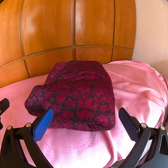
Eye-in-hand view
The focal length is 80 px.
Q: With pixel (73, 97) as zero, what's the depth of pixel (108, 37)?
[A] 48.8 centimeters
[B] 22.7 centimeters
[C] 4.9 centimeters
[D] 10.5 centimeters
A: [A] 48.8 centimeters
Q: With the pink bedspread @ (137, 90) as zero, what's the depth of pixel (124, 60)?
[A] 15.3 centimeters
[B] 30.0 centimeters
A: [B] 30.0 centimeters
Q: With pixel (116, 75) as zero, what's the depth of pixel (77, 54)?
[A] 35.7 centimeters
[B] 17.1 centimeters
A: [B] 17.1 centimeters
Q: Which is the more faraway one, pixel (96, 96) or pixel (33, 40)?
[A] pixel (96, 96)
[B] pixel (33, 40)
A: [B] pixel (33, 40)
